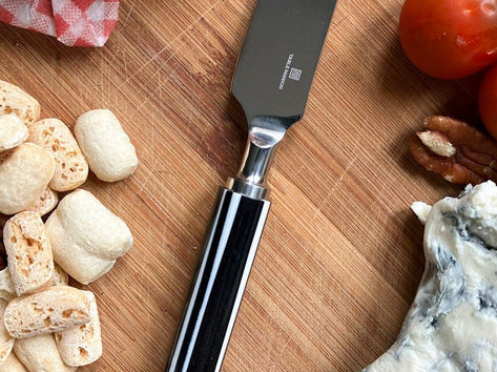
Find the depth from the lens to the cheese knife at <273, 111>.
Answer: 31.9 centimeters
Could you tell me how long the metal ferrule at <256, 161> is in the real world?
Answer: 2.0 centimeters
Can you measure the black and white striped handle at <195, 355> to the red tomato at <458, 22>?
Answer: 11.6 centimeters
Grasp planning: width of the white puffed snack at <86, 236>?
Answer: 2.1 centimeters
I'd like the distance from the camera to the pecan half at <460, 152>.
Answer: 32.2 centimeters
